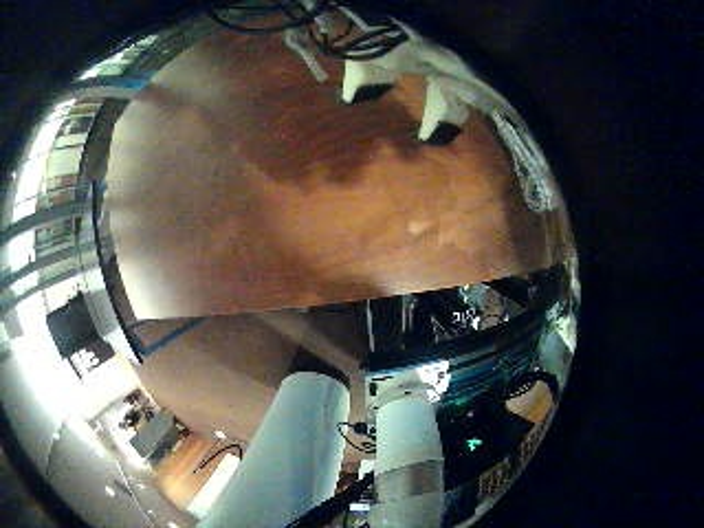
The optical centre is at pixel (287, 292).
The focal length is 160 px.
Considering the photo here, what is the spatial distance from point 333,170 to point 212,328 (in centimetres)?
147.4

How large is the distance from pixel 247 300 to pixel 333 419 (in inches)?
34.87

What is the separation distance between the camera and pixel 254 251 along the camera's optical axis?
15.1 cm

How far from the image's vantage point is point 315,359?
3.536 ft

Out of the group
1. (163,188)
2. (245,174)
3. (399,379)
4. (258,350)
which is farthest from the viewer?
(258,350)

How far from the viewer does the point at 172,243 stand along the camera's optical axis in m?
0.18

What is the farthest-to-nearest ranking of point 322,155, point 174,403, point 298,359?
point 174,403 > point 298,359 > point 322,155

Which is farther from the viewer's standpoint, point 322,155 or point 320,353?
point 320,353

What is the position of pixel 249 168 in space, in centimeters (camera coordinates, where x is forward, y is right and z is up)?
(12.5, -3.3, 11.3)

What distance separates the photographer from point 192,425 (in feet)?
9.91

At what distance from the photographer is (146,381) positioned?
10.539ft

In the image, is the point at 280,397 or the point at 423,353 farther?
the point at 280,397

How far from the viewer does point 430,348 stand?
0.642 feet

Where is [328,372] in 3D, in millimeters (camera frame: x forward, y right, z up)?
(1076, 300, -569)

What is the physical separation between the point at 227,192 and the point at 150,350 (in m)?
0.76

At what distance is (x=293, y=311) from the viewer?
101.6cm

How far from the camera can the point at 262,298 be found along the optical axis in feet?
0.54

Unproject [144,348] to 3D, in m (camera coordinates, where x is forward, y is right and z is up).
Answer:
(0.547, -0.614, -0.242)

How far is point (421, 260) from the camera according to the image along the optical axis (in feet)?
0.35

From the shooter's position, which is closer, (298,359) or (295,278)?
(295,278)

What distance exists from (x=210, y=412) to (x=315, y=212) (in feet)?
10.20

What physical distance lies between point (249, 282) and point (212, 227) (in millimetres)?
72

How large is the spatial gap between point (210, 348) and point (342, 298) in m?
1.63
